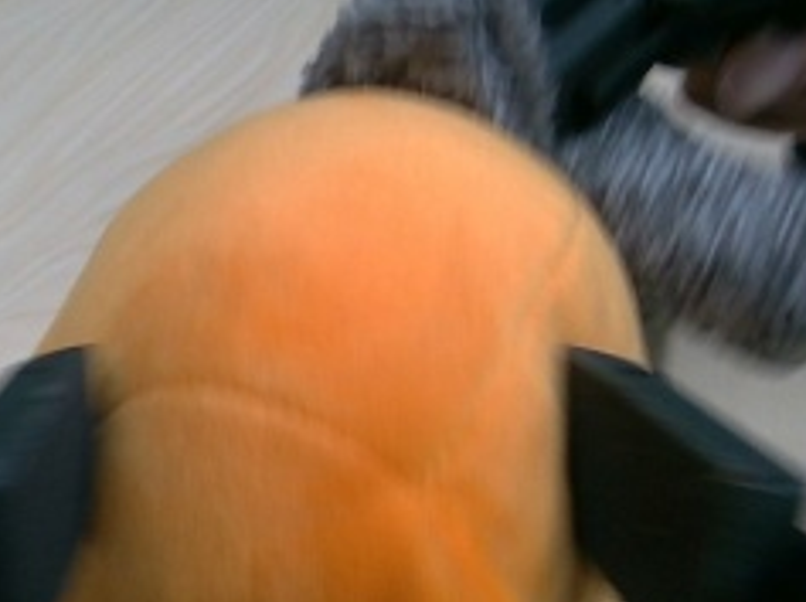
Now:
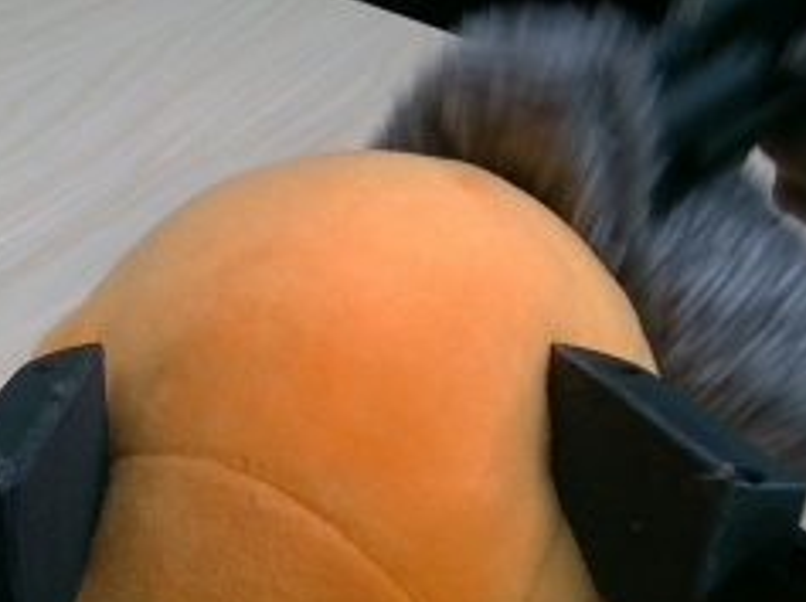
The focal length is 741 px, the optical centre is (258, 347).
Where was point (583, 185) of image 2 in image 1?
moved
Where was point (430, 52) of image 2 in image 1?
[332, 12]
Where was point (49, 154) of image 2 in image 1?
out of view
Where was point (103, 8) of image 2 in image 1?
out of view
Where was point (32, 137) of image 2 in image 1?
out of view
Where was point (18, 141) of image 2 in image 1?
out of view
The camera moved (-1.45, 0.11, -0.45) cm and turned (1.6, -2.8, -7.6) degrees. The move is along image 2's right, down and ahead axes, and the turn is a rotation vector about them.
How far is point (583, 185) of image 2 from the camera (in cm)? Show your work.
Same point in image 1: it moved, so can't triangulate
Estimated depth ≈ 13.5 cm
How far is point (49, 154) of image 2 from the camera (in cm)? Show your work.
Same point in image 1: out of view, so can't triangulate
Estimated depth ≈ 30.2 cm
